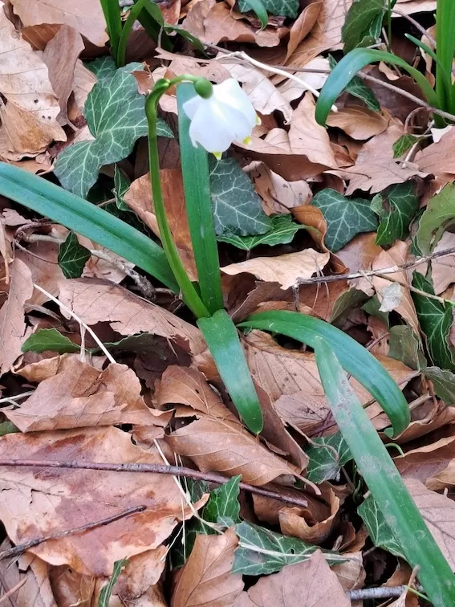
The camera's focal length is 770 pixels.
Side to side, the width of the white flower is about 0.023 meters.
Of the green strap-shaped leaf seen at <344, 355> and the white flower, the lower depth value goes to the white flower.
